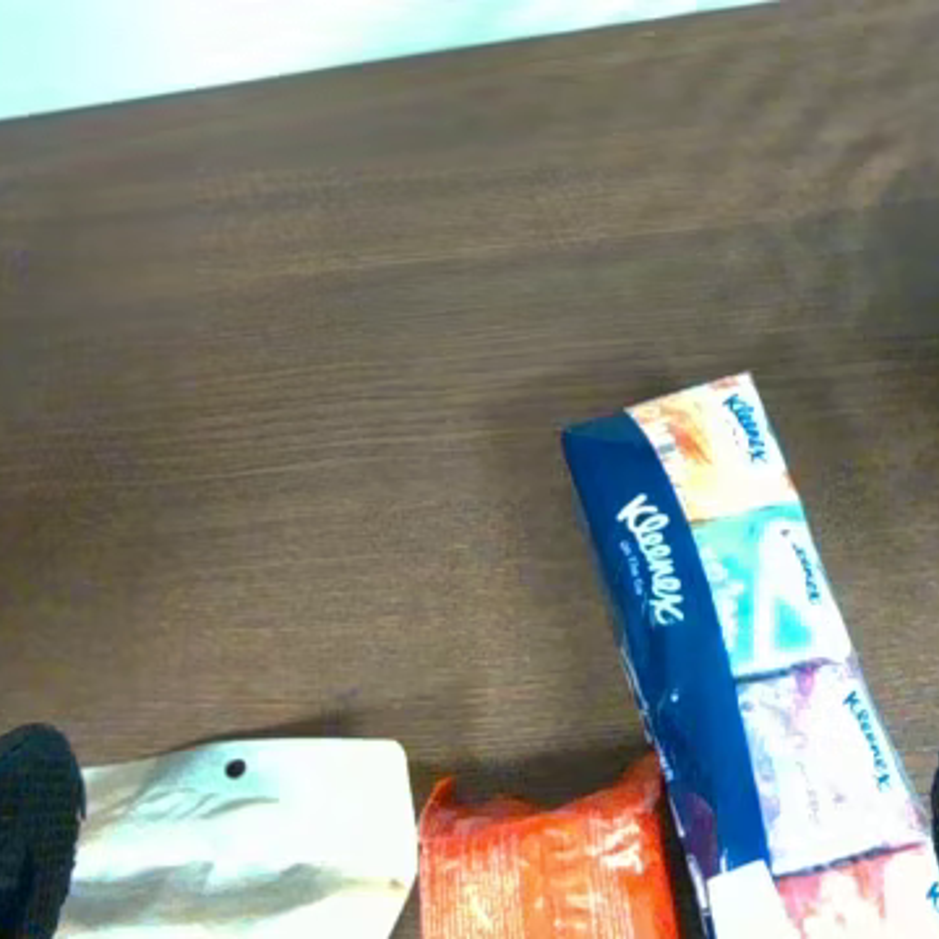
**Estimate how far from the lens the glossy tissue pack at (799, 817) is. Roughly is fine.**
24 centimetres

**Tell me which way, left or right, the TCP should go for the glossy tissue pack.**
right

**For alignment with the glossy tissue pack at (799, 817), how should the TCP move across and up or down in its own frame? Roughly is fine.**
right by 8 centimetres, down by 12 centimetres

